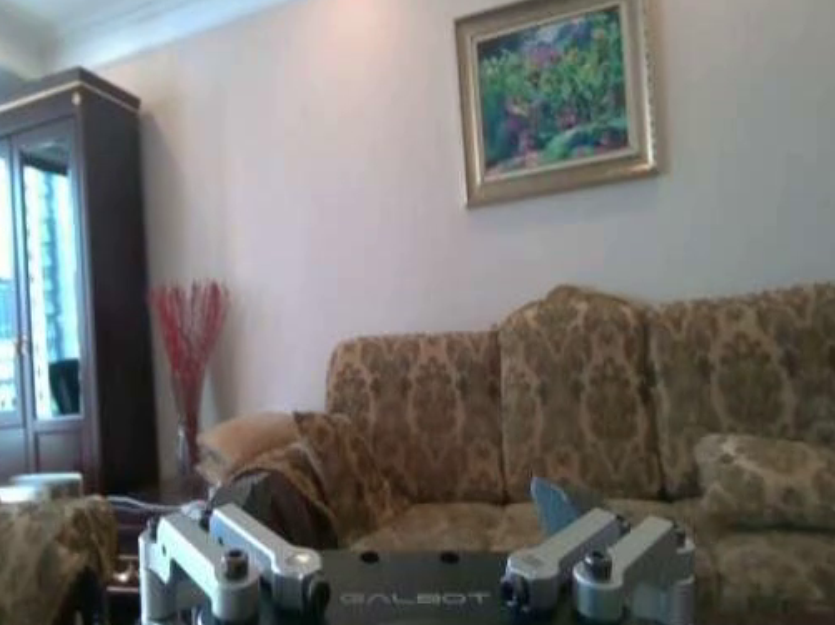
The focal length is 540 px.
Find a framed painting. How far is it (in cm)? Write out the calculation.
Pixel: (558, 117)
Edges: (460, 95), (651, 81)
Size in the image = √((651 - 460)² + (95 - 81)²) = 192 px
Real size ≈ 78.3 cm
Depth = focal length × real size / size in the image = 540 × 78.3 / 192 = 220.2 cm
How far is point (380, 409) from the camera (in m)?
2.213
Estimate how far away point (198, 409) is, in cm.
271.8
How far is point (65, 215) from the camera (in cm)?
271.9
